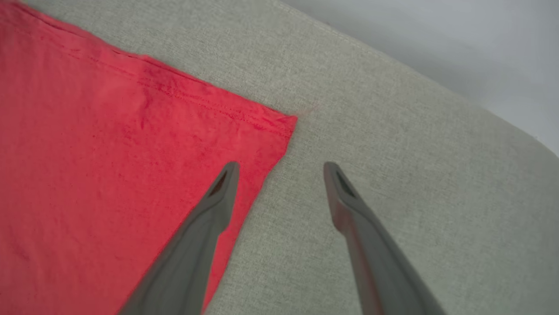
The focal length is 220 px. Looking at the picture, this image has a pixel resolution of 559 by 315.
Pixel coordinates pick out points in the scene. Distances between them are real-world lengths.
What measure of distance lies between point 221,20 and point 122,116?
0.116 m

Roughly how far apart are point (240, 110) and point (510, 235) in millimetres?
304

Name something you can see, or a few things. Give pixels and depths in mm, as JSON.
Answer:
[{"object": "pale wall", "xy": [436, 40], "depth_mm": 313}, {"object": "garment", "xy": [270, 127], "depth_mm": 180}]

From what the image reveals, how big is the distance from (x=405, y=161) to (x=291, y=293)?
0.509ft

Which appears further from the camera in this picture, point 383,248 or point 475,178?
point 475,178

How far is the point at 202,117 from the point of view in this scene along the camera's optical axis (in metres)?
0.174

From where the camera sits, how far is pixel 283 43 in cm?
19.0

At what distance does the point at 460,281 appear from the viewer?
200 mm

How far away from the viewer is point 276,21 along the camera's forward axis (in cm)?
19.2

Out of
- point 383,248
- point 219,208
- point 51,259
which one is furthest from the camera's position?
point 51,259

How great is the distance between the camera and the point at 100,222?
0.533 ft

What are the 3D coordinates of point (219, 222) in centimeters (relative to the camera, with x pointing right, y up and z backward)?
(-2.4, -2.7, -8.4)

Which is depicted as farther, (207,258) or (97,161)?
(97,161)

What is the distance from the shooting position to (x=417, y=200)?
0.638 feet

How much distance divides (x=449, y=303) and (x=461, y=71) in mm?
347

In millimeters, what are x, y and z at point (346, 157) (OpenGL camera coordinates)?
(60, -2, -187)

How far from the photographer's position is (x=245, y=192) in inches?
6.89

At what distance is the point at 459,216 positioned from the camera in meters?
0.201
